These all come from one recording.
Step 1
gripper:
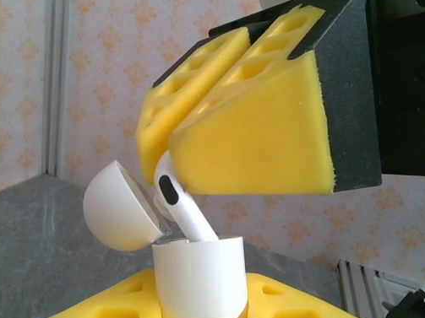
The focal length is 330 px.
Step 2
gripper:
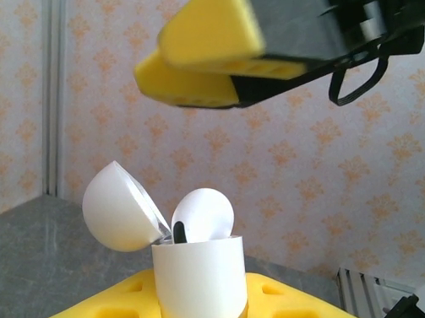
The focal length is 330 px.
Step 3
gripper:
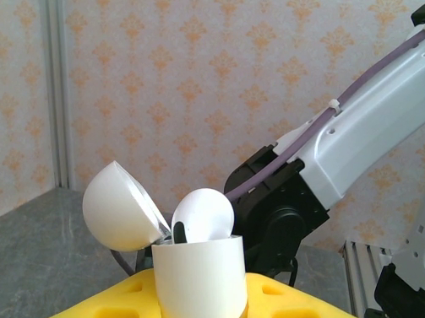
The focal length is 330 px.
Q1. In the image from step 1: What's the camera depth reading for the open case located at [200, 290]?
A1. 6.5cm

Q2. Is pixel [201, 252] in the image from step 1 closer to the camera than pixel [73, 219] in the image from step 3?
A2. yes

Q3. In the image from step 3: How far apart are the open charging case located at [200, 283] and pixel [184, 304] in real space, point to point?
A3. 0.6cm

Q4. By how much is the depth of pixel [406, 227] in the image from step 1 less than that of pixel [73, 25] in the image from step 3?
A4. 10.2cm

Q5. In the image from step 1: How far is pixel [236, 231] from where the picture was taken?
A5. 75.5cm

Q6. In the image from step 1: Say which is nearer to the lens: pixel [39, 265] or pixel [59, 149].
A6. pixel [39, 265]

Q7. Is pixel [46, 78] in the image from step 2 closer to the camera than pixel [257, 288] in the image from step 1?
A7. no

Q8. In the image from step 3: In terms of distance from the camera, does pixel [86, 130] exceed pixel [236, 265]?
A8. yes

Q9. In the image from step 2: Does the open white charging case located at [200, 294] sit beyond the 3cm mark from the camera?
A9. yes

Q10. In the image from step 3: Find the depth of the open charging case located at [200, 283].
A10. 6.6cm

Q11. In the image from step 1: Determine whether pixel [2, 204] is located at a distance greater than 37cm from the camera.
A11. yes

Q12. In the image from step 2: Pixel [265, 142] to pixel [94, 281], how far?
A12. 41.7cm

